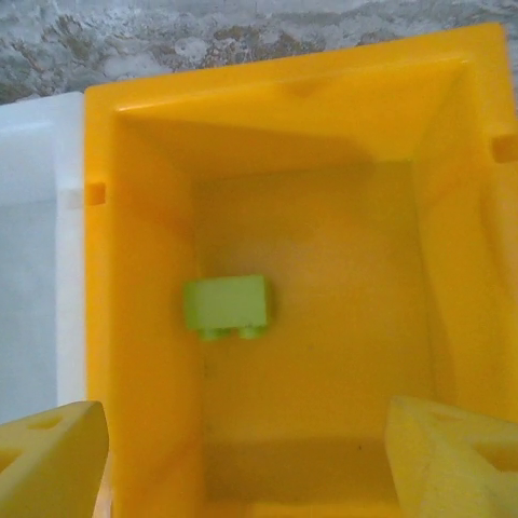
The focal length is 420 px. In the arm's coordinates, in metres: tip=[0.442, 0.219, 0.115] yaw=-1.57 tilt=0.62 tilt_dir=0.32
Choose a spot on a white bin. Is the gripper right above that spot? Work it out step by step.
White bin: pixel (2, 135)
Where the gripper would land: (291, 370)
Offset right in the image ≈ -0.083 m
Offset up in the image ≈ 0.084 m
Image right, in the arm's axes = (cos(yaw), sin(yaw)) = (cos(-1.57), sin(-1.57)) = (0.001, -1.000)
Image up, in the arm's axes = (-sin(yaw), cos(yaw)) = (1.000, 0.001)
Move = offset right × image right + offset up × image up = -0.083 × (0.001, -1.000) + 0.084 × (1.000, 0.001) = (0.084, 0.083) m
Target = tip + move = (0.442, 0.219) + (0.084, 0.083) = (0.526, 0.302) m
Distance to move = √(0.084² + 0.083²) = 0.118 m
Lined up (within 0.02 m)? 0.118 ≥ 0.02, so no
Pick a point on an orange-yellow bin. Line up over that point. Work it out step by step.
Orange-yellow bin: pixel (295, 78)
Where the gripper would land: (291, 370)
Offset right in the image ≈ 0.013 m
Offset up in the image ≈ 0.089 m
Image right, in the arm's axes = (cos(yaw), sin(yaw)) = (cos(-1.57), sin(-1.57)) = (0.001, -1.000)
Image up, in the arm's axes = (-sin(yaw), cos(yaw)) = (1.000, 0.001)
Move = offset right × image right + offset up × image up = 0.013 × (0.001, -1.000) + 0.089 × (1.000, 0.001) = (0.089, -0.013) m
Target = tip + move = (0.442, 0.219) + (0.089, -0.013) = (0.531, 0.206) m
Distance to move = √(0.089² + (-0.013)²) = 0.090 m
Lined up before the move (within 0.02 m)? 0.090 ≥ 0.02, so no
